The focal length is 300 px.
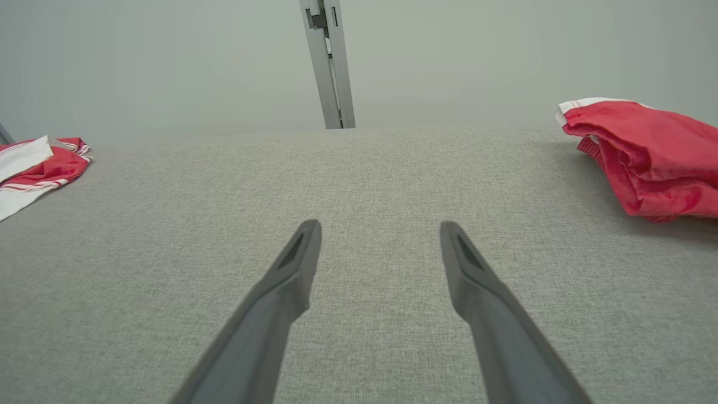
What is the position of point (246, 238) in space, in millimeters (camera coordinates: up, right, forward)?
(-31, -93, 253)

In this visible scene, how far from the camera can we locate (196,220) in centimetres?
28.2

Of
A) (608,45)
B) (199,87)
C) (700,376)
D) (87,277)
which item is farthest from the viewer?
(199,87)

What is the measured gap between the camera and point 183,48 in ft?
2.247

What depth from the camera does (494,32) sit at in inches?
23.30

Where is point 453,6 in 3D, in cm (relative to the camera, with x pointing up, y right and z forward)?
(37.9, 18.4, 57.6)

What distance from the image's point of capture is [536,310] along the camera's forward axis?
174 mm

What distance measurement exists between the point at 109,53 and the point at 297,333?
87.3cm

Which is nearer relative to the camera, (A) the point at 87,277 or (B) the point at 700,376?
(B) the point at 700,376

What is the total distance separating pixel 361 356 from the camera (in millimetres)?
169

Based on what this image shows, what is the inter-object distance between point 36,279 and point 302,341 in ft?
0.830

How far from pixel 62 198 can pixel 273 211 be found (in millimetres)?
288

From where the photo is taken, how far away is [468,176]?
0.289 m

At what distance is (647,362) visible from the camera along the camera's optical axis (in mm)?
144

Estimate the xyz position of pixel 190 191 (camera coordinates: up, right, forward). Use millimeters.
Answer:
(11, -179, 327)

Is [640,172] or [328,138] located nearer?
[640,172]

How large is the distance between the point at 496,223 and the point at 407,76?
521 mm

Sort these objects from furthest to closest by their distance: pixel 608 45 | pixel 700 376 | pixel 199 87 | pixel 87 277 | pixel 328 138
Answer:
pixel 199 87 → pixel 608 45 → pixel 328 138 → pixel 87 277 → pixel 700 376

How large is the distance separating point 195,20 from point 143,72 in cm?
20.0

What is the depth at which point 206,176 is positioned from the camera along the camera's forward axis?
0.348 m

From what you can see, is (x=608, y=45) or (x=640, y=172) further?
(x=608, y=45)

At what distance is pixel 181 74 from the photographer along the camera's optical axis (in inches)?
28.32
